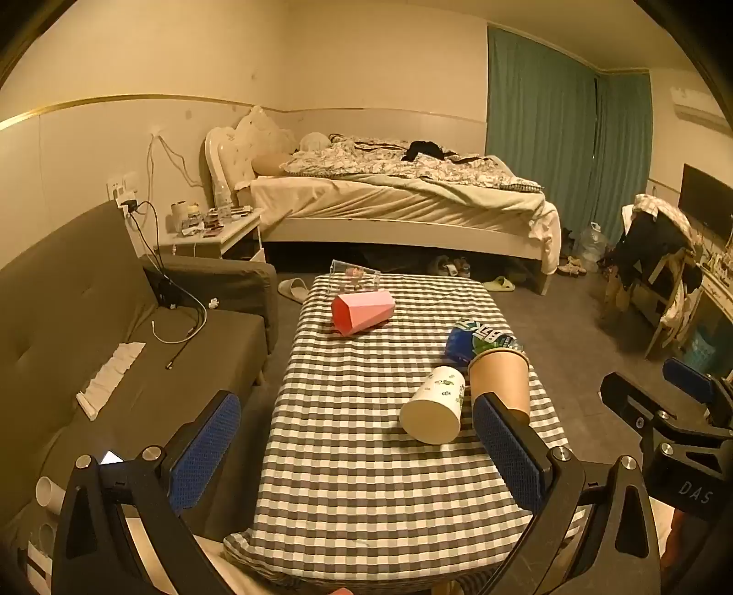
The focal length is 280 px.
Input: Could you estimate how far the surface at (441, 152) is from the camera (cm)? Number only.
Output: 193.8
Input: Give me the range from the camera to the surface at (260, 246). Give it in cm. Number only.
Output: 148.1
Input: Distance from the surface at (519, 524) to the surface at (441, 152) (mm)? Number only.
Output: 2368
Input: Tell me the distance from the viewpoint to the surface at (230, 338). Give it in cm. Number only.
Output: 77.0
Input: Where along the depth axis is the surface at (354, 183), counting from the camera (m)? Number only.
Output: 1.415
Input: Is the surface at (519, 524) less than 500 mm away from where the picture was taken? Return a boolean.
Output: true
